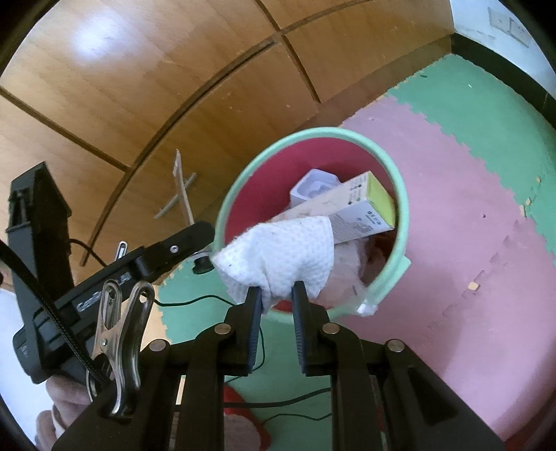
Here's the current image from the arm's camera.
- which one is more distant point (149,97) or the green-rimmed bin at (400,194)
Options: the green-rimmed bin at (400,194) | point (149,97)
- point (149,97)
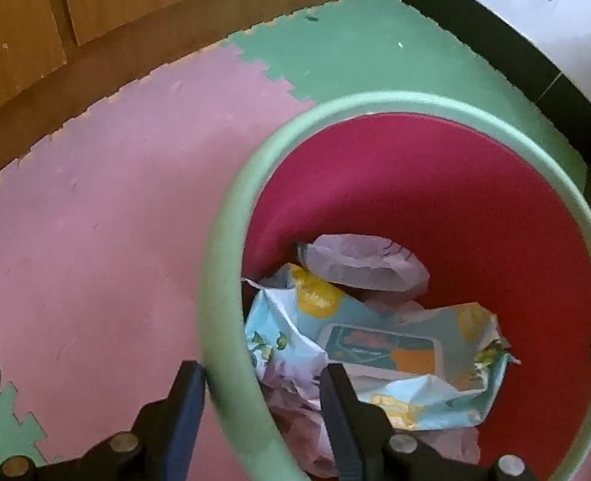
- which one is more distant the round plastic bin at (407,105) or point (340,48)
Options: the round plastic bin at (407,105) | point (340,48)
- point (340,48)
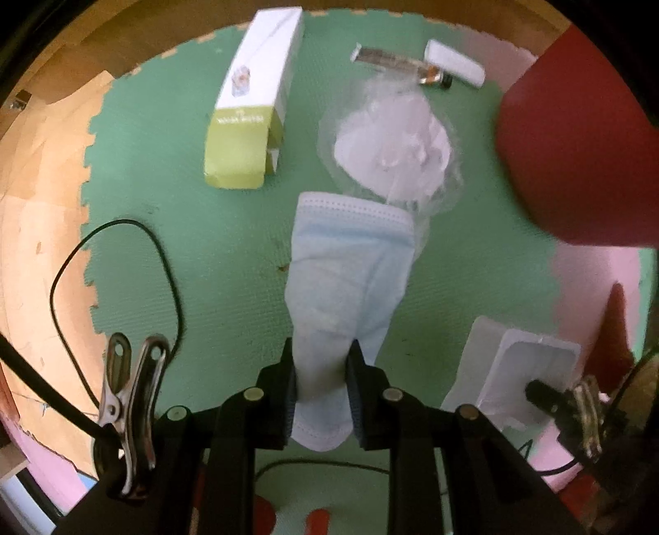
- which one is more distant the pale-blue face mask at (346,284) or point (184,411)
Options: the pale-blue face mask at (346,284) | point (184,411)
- the pale-blue face mask at (346,284)
